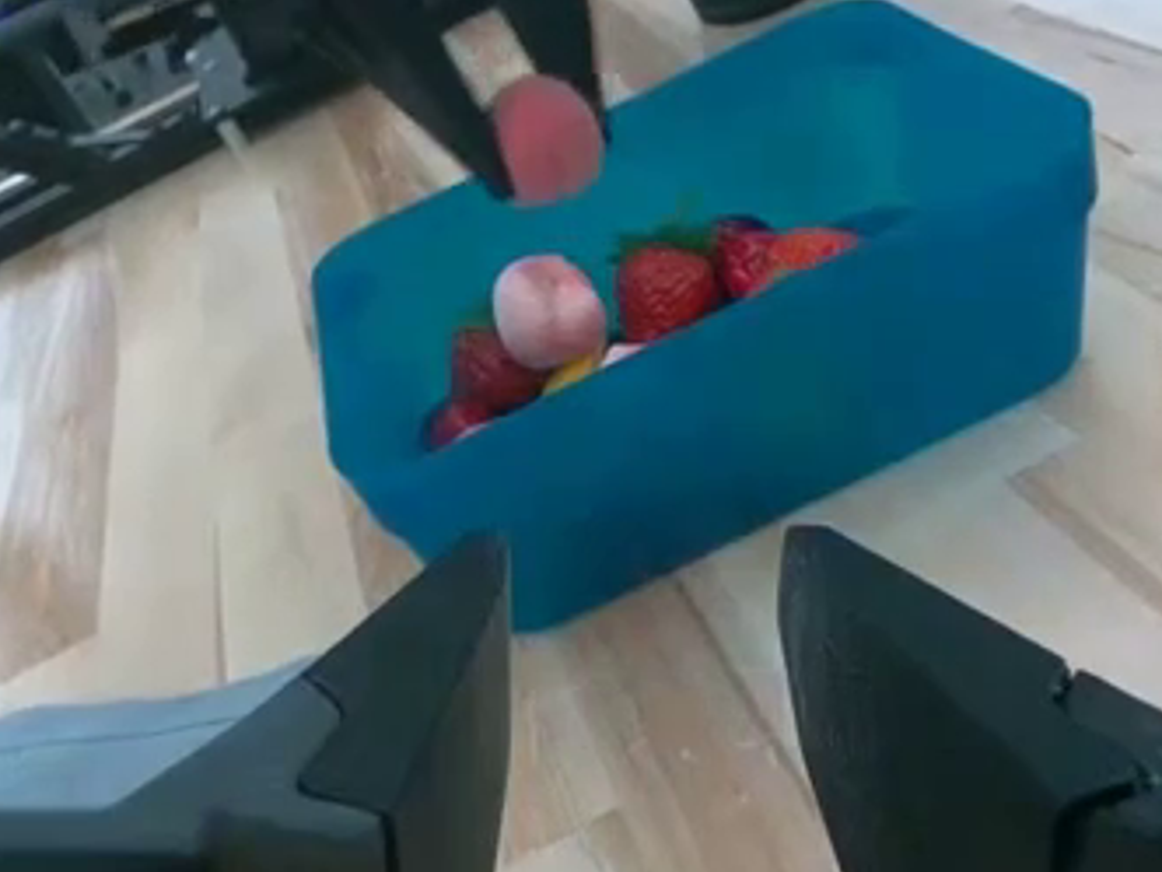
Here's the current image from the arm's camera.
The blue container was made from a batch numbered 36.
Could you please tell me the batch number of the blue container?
The blue container's batch number is 36.
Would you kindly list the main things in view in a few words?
Blue container, strawberries, round pinkish items, black grippers, wooden surface
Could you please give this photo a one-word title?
Fruit
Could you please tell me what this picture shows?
A black gripper holds a round pinkish-red item above a blue container of strawberries and other fruit-like items on a wooden surface, with another gripper's jaws in the foreground.
Before I do anything, I need to know how wide the tub near (817, 334) is. Report lengths in metres.
0.183 meters
